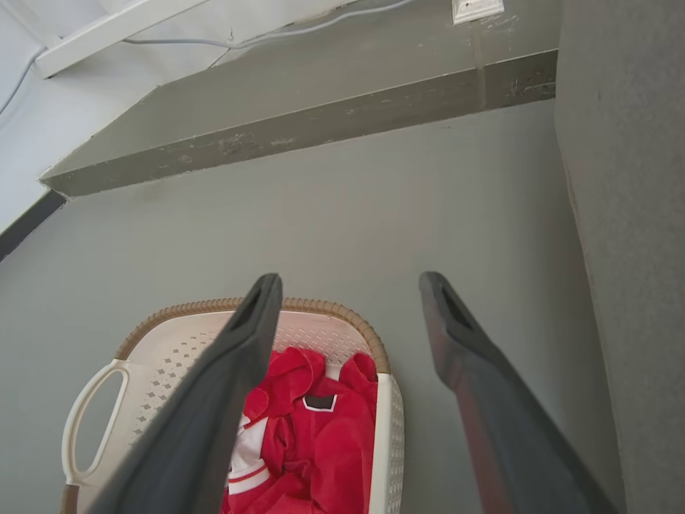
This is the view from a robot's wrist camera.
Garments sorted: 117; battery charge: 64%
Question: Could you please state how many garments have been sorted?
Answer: A total of 117 garments have been sorted.

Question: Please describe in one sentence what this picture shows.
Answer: The picture shows two dark gripper fingers above a grey floor, with a light-coloured basket holding red and white fabric below them and a grey ledge along a white wall in the background.

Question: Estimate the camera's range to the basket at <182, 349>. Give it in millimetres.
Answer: Around 347 millimeters

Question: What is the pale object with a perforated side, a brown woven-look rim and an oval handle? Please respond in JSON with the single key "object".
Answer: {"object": "basket"}

